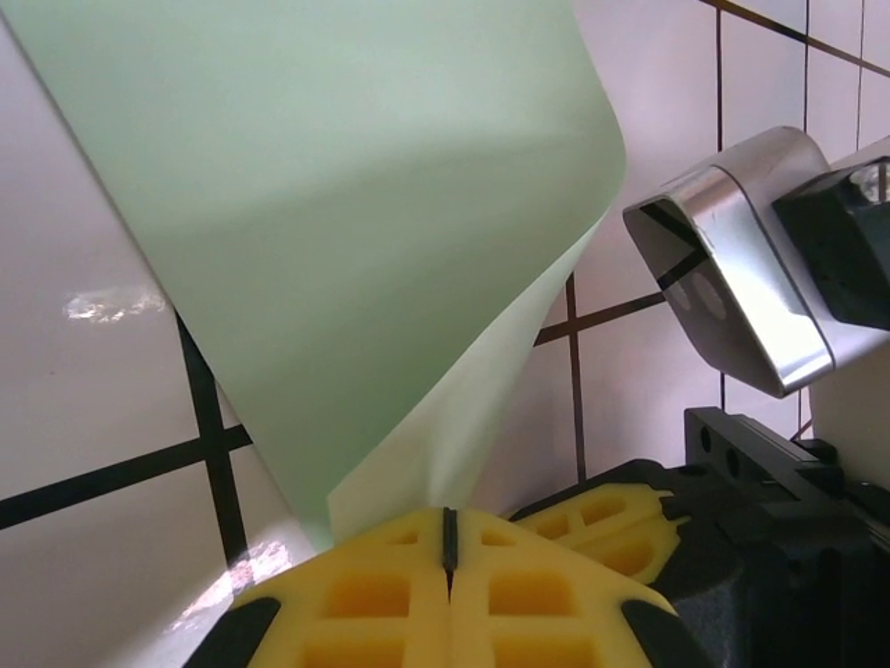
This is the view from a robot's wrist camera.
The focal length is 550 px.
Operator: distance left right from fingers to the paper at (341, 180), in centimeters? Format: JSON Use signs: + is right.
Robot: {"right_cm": -2.1}
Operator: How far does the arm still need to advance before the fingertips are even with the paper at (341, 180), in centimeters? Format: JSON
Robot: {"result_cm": 3.7}
